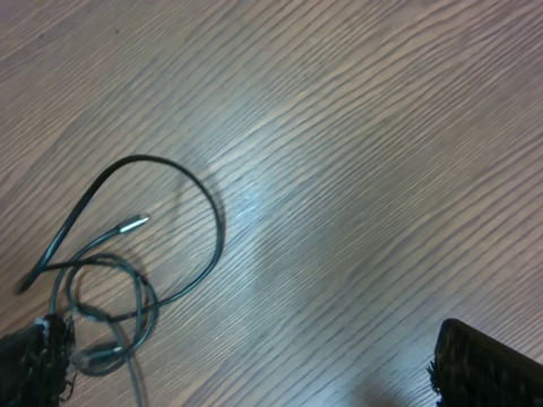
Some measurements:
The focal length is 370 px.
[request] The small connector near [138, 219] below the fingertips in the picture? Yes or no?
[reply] no
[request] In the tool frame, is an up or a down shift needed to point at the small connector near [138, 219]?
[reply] down
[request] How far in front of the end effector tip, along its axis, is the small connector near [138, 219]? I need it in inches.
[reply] roughly 9.9 in
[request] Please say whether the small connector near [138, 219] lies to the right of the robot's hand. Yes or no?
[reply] no
